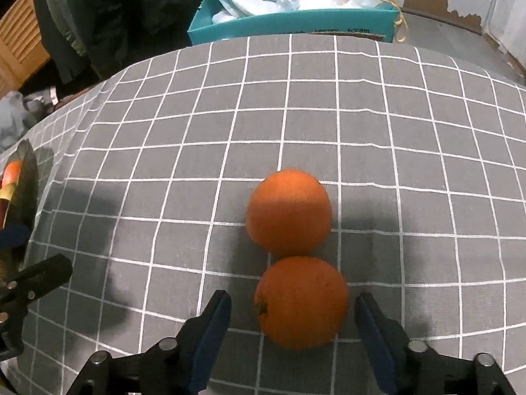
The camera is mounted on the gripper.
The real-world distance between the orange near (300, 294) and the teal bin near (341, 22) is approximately 412 mm.
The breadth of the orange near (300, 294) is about 41 mm.
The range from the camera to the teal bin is 285 mm.
